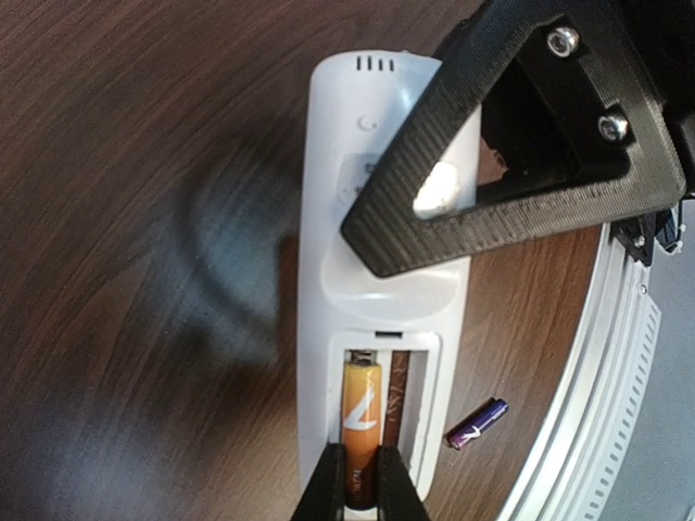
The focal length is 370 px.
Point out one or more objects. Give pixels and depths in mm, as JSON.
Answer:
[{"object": "orange battery", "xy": [363, 418], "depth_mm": 90}, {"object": "white remote control", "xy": [375, 293], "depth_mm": 85}, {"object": "purple-blue battery", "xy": [478, 422], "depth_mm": 200}]

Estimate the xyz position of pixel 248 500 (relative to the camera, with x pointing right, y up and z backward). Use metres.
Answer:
(-0.057, -0.120, -0.160)

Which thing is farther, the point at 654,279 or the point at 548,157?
the point at 654,279

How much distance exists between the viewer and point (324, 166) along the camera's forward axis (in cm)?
8.1

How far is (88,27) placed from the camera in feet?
0.565

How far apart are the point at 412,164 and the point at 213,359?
5.69 inches

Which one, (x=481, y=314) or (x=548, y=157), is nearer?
(x=548, y=157)

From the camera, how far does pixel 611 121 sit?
0.198 feet

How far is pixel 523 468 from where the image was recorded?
0.213 metres

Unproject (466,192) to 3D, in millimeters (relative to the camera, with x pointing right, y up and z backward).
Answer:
(25, 18, -80)

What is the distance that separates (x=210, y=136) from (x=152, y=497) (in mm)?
201

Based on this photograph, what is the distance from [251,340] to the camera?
177mm

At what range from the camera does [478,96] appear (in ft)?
0.210

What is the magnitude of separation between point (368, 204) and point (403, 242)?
1.1 cm

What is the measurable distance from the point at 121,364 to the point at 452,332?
0.159 metres

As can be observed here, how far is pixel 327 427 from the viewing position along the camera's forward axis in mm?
91

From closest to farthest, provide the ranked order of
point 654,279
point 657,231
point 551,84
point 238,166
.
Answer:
point 551,84, point 238,166, point 654,279, point 657,231

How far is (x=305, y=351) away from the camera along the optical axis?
0.092m
